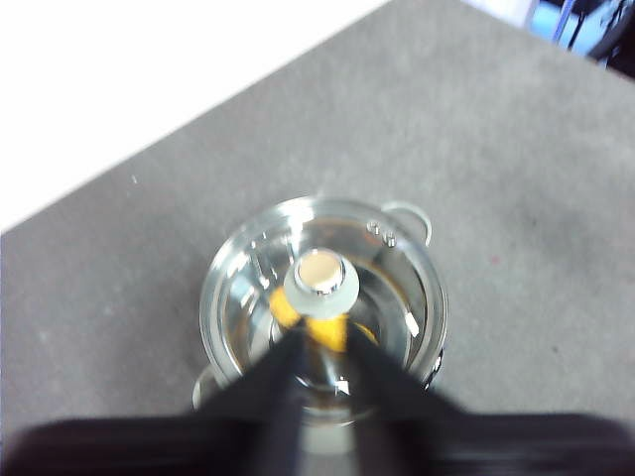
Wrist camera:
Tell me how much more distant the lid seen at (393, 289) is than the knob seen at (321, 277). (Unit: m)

0.14 meters

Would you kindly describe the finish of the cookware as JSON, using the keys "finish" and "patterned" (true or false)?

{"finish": "shiny, reflective", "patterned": false}

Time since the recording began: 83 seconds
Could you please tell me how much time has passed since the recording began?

83 seconds have passed since the recording began.

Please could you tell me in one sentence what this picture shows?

A shiny metal pot with something yellow inside sits on a grey surface, seen from above with a blurry dark gripper at the bottom edge.

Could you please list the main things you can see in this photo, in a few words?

Metal pot, lid knob, yellow item, grey surface, dark gripper.

